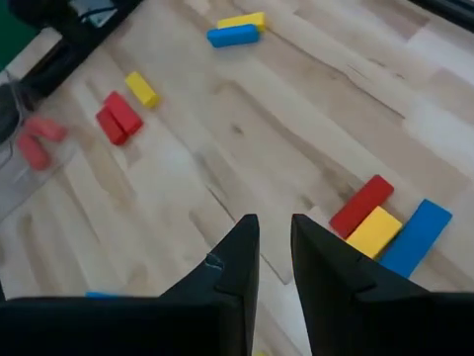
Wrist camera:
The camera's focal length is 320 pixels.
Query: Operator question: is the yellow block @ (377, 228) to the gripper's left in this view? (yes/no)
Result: no
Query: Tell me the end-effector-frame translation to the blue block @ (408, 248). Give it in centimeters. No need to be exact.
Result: 14 cm to the right, 12 cm down, 17 cm forward
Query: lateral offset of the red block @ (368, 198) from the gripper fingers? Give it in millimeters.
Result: 116 mm to the right
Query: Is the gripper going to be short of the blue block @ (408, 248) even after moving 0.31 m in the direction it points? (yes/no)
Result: no
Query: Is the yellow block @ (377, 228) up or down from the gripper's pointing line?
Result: down
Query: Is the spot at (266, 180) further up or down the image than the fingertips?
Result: up
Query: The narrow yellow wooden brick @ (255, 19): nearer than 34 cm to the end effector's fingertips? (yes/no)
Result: no
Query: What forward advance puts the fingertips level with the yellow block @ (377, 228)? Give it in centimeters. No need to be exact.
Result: 18 cm
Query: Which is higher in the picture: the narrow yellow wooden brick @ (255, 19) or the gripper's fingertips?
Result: the narrow yellow wooden brick @ (255, 19)
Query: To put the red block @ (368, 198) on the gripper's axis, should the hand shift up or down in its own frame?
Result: down
